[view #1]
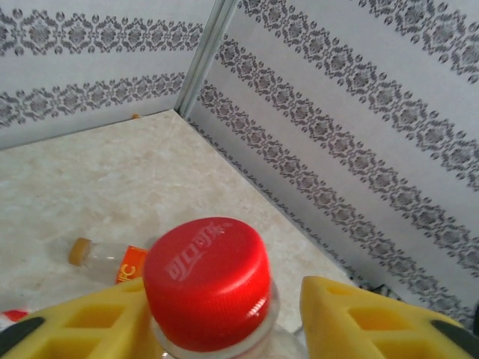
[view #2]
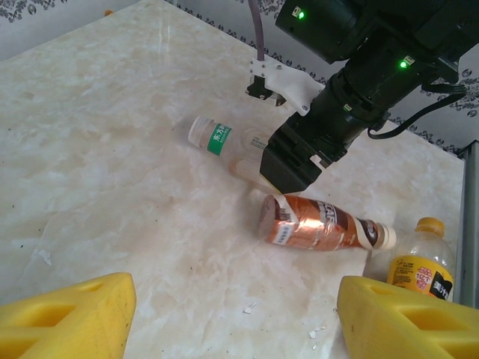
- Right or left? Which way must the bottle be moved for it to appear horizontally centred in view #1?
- right
